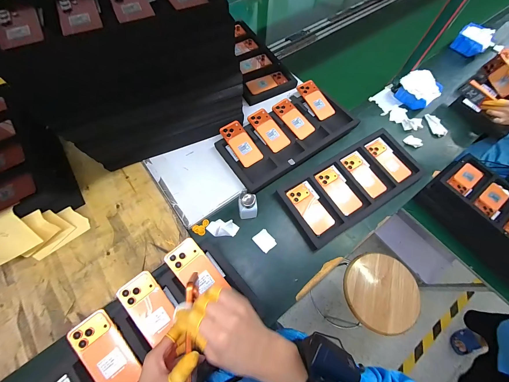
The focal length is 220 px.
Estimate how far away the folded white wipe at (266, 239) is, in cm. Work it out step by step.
Opposite edges: (257, 233), (271, 249)
True size ≈ 6.5 cm
Size in pixels = √((271 - 257)² + (249 - 233)²) = 21 px
Distance = focal length · true size / size in pixels = 220 · 6.5 / 21 = 68.1 cm
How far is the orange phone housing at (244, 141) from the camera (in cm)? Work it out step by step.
Opposite edges: (227, 124), (254, 163)
True size ≈ 16.5 cm
Size in pixels = √((254 - 227)² + (163 - 124)²) = 47 px
Distance = focal length · true size / size in pixels = 220 · 16.5 / 47 = 77.2 cm
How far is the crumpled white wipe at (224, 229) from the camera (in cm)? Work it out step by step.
Opposite edges: (205, 228), (239, 227)
True size ≈ 10.5 cm
Size in pixels = √((239 - 205)² + (228 - 227)²) = 34 px
Distance = focal length · true size / size in pixels = 220 · 10.5 / 34 = 67.9 cm
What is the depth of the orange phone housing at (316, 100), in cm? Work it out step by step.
Opposite edges: (303, 82), (328, 117)
True size ≈ 16.9 cm
Size in pixels = √((328 - 303)² + (117 - 82)²) = 43 px
Distance = focal length · true size / size in pixels = 220 · 16.9 / 43 = 86.5 cm
